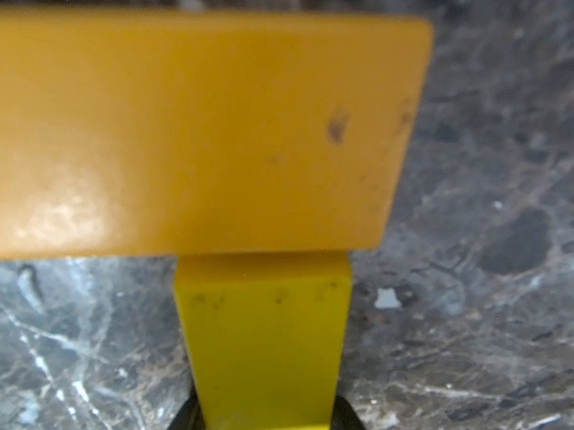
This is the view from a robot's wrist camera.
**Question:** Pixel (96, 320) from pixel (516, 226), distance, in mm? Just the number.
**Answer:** 95

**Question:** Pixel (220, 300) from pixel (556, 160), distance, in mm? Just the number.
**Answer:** 69

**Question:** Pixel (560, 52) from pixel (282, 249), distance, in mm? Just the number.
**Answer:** 54

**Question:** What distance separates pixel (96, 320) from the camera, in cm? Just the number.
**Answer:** 7.2

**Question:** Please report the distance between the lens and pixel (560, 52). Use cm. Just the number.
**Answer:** 5.7

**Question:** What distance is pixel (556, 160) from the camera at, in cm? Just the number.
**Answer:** 6.8

